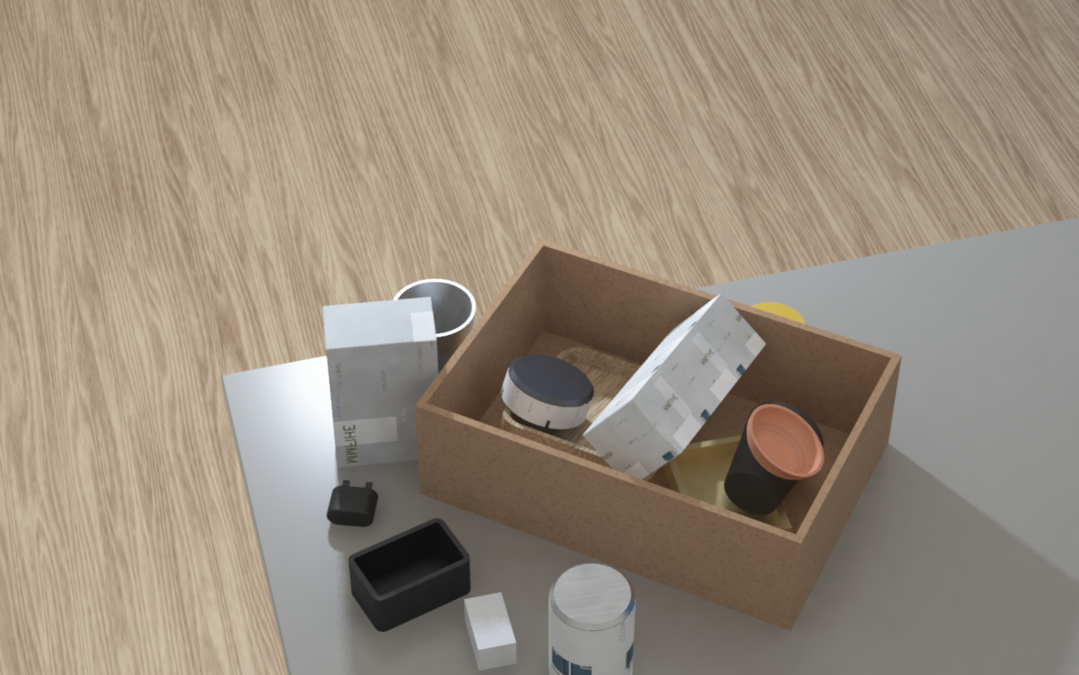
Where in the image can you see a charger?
(352, 504)

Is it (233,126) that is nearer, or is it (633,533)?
(633,533)

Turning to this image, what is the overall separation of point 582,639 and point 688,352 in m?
0.314

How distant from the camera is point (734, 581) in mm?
1975

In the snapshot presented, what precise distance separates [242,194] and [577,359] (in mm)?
1787

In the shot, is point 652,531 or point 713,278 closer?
point 652,531

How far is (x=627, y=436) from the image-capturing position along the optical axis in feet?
6.479

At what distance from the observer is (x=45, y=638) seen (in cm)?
317.0

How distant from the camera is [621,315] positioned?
2.198 metres

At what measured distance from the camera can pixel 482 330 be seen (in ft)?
6.895

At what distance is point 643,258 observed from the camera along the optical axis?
12.338 feet

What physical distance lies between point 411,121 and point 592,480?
2.146 m

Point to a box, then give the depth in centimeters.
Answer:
[378,376], 205.3 centimeters

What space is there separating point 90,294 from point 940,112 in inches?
61.89

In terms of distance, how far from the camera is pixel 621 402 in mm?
1983

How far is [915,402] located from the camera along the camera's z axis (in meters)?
2.193

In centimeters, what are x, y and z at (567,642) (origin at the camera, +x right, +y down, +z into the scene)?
(2.4, 26.0, 187.2)

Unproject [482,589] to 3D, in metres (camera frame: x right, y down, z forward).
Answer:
(-0.052, 0.231, 2.021)

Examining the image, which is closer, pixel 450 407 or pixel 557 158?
pixel 450 407
